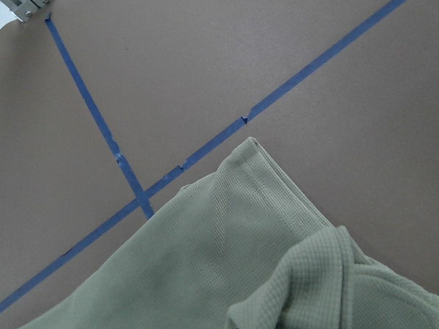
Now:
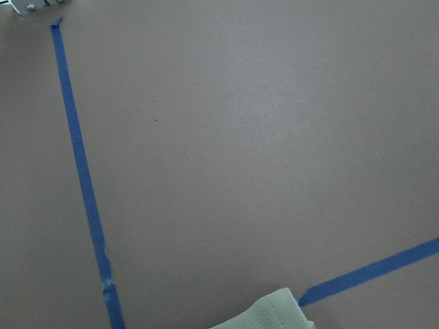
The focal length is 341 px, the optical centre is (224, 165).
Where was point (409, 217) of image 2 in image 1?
[319, 35]
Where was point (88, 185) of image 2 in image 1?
[92, 105]
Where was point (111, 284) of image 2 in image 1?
[121, 155]
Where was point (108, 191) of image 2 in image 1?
[106, 103]
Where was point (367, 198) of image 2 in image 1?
[286, 35]
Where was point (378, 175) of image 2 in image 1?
[291, 17]
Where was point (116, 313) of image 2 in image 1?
[128, 170]
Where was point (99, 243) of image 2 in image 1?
[108, 134]
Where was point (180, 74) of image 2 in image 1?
[138, 13]
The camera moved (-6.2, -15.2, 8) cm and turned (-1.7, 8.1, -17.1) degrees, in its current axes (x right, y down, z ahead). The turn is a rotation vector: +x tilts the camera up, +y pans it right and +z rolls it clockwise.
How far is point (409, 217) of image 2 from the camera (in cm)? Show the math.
Same point in image 1: (319, 35)
Lens distortion: small
With the camera's turn undone = (319, 35) rotated by (1.7, -8.1, 17.1) degrees = (304, 54)
Shift in y = 54 - 217 = -163 px
Pixels from centre = 54 - 165 = -111 px
Depth = (focal length * move down - pixels from centre * move ahead) / shift = (341 * (-15.2) - (-111) * 8) / (-163) = (-5183.2 - (-888)) / (-163) = -4295.2 / (-163) = 26.4 cm
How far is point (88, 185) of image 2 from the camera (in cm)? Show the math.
Same point in image 1: (92, 105)
Lens distortion: small
With the camera's turn undone = (92, 105) rotated by (1.7, -8.1, 17.1) degrees = (60, 44)
Shift in y = 44 - 185 = -141 px
Pixels from centre = 44 - 165 = -121 px
Depth = (focal length * move down - pixels from centre * move ahead) / shift = (341 * (-15.2) - (-121) * 8) / (-141) = (-5183.2 - (-968)) / (-141) = -4215.2 / (-141) = 29.9 cm
